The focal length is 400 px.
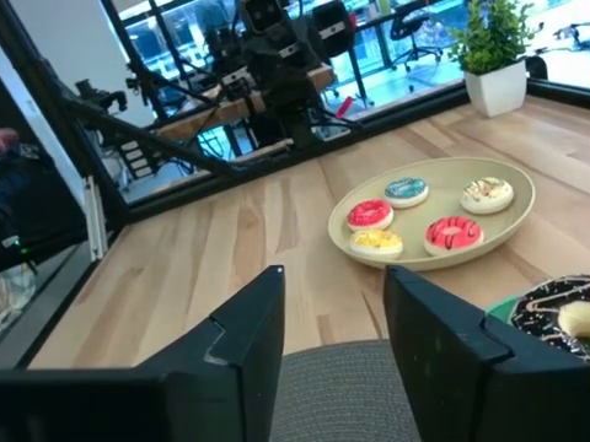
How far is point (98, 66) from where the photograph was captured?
2708mm

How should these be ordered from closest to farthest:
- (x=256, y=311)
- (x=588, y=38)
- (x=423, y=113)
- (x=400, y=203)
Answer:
(x=256, y=311), (x=400, y=203), (x=423, y=113), (x=588, y=38)

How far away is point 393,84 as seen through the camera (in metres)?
4.359

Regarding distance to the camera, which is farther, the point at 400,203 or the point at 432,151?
the point at 432,151

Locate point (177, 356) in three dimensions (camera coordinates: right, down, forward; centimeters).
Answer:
(-1.8, 2.1, 6.1)

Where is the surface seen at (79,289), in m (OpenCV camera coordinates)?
(-0.308, 0.097, 0.572)

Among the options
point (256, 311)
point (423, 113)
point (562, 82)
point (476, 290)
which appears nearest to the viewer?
point (256, 311)

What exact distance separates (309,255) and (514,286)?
0.680 ft

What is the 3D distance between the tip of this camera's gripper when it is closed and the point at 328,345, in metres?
0.220

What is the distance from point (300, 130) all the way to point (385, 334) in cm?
46.6

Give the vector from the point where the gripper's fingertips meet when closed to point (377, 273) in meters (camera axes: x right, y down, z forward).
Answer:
(0.065, 0.030, 0.262)

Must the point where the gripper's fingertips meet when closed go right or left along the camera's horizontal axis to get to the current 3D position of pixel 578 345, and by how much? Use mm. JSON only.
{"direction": "right", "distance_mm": 133}

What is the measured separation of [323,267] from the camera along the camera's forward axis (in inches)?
16.19

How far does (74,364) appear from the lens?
412mm

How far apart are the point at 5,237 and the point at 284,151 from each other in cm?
55.9

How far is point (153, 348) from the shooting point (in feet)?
1.284

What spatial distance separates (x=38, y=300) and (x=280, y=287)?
336.2 centimetres

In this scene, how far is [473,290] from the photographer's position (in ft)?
1.019

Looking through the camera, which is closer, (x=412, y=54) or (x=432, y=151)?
(x=432, y=151)

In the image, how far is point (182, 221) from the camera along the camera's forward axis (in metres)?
0.669

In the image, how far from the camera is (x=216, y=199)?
0.701 m

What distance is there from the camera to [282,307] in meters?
0.094

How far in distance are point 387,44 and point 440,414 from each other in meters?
4.762

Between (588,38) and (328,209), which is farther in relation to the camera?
(588,38)

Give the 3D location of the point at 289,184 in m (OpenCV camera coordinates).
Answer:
(-0.009, -0.058, 0.645)

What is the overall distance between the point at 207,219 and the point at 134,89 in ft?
5.948

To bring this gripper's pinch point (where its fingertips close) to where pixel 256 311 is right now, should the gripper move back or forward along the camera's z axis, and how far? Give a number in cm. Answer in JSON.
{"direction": "back", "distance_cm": 3.1}
